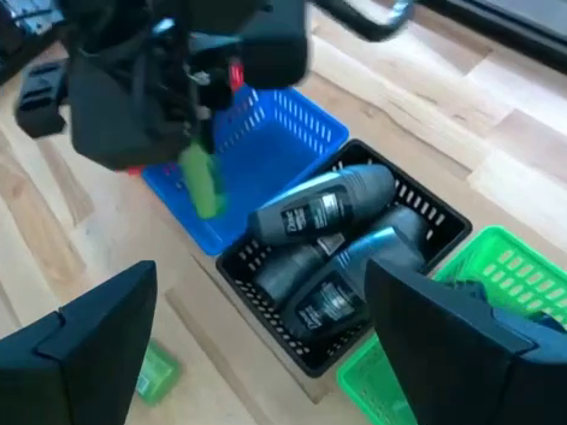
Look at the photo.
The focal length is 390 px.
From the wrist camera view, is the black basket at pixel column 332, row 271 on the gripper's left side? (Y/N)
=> N
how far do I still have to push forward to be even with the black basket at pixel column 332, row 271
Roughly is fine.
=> around 14 cm
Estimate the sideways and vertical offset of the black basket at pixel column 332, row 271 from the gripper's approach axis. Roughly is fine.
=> right by 6 cm, then down by 7 cm
